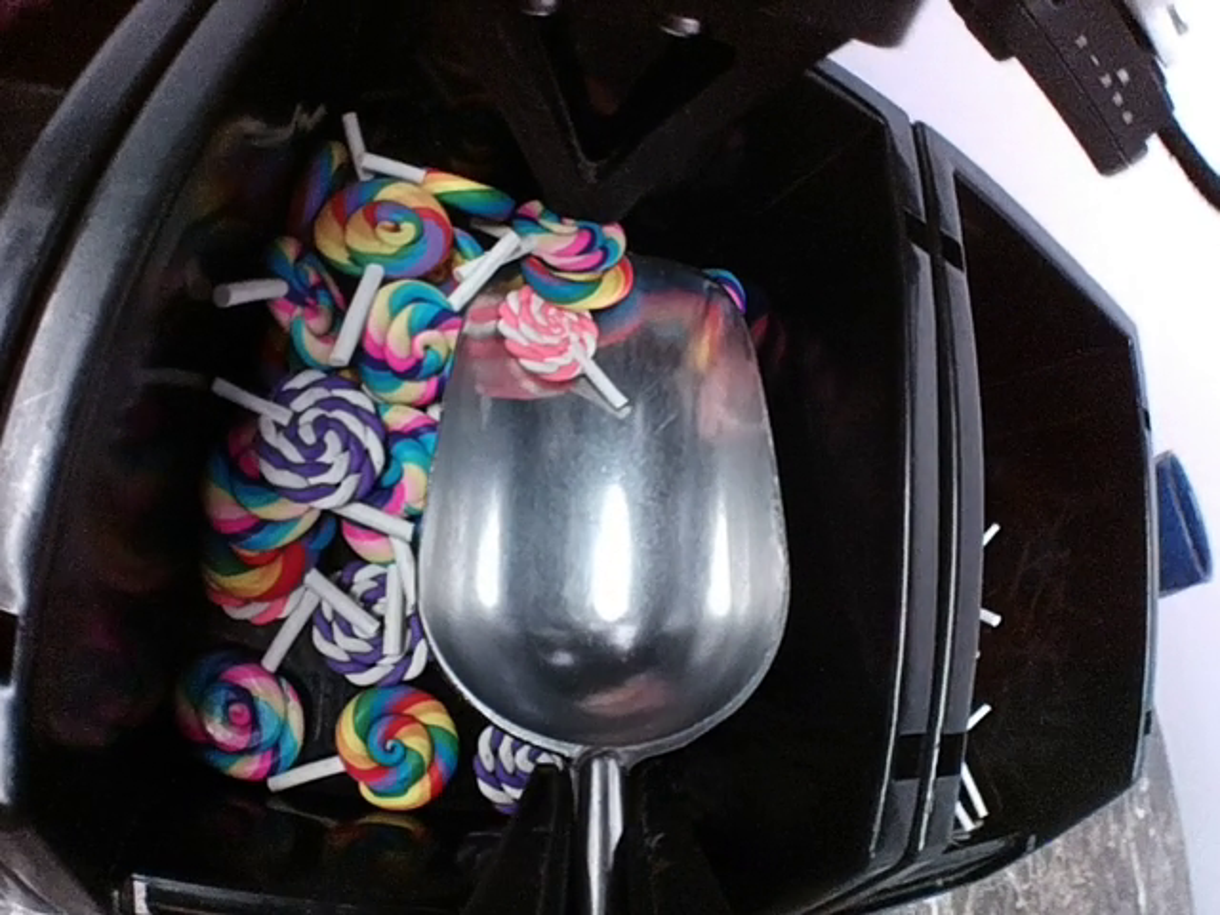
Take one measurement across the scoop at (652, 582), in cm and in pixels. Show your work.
Actual size ≈ 5.8 cm
Edges: (419, 610), (787, 567)
Apparent size = √((787 - 419)² + (610 - 567)²) = 371 px
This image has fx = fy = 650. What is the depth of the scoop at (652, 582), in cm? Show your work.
Distance from the camera = focal length · actual size / apparent size = 650 · 5.8 / 371 = 10.2 cm
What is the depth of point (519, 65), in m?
0.092
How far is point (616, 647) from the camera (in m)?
0.092
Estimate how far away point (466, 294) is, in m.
0.118
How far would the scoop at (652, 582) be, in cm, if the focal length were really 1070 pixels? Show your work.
Distance from the camera = focal length · actual size / apparent size = 1070 · 5.8 / 371 = 16.7 cm
